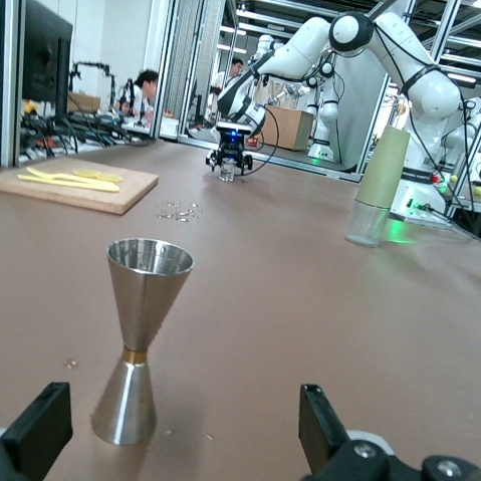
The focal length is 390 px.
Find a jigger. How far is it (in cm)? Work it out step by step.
Position in the image: (122, 408)
Edge pixels: (133, 442), (151, 238)
Size in pixels = sqrt((151 - 133)^2 + (442 - 238)^2) = 205 px
True size: about 12.4 cm
Depth = focal length * true size / size in pixels = 390 * 12.4 / 205 = 23.6 cm
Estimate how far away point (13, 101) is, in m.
0.738
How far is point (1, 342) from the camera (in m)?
0.291
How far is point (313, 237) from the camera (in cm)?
76.4
